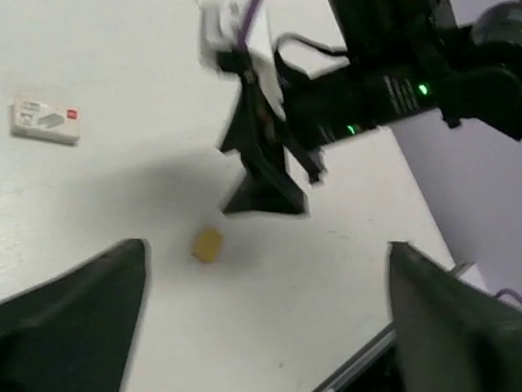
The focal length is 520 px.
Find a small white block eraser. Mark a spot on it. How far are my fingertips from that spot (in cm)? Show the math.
Where the fingertips would meet: pixel (264, 251), depth ~ 14.9 cm
Small white block eraser: pixel (35, 119), depth ~ 44.1 cm
Ahead = object depth - fingertip depth = 44.1 - 14.9 = 29.2 cm
Right of the fingertips ~ -20.8 cm
Down from the fingertips ~ -8.0 cm
Straight-line distance = sqrt(ahead**2 + right**2 + down**2) = sqrt(29.2**2 + (-20.8)**2 + (-8.0)**2) = 36.7 cm
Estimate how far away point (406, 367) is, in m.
0.12
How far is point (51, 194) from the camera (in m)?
0.44
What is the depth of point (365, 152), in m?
0.76
